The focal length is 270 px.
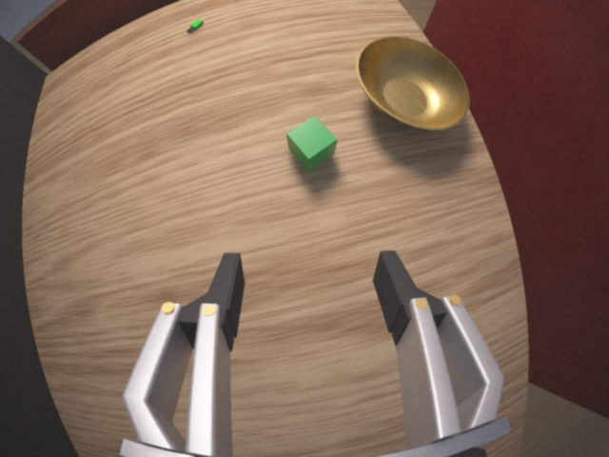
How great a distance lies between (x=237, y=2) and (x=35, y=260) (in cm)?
62.1

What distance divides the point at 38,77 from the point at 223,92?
0.57 m

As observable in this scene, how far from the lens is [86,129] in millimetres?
340

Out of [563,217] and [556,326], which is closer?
[563,217]

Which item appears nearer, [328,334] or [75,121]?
[328,334]

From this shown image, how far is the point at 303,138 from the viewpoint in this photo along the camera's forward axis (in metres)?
0.28

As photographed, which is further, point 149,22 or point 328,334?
point 149,22

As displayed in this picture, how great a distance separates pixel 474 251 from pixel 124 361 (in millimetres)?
509

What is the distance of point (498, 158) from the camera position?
0.56 meters

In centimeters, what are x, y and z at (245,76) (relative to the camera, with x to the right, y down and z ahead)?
(-8.5, -22.5, 34.5)

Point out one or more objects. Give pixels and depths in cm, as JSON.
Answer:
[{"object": "bowl", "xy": [412, 83], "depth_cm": 33.8}, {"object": "block", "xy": [311, 143], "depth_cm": 28.4}, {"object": "USB stick", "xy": [195, 26], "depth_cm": 35.4}]

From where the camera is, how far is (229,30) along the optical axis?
36.1cm

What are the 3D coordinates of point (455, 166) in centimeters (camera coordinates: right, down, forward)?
(20.9, -8.5, 32.3)

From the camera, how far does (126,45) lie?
1.207ft

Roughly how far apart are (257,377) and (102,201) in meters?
0.34

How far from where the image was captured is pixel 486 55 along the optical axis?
45.1 cm

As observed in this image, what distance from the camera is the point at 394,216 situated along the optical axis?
0.31 m

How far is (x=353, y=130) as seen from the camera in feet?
1.08
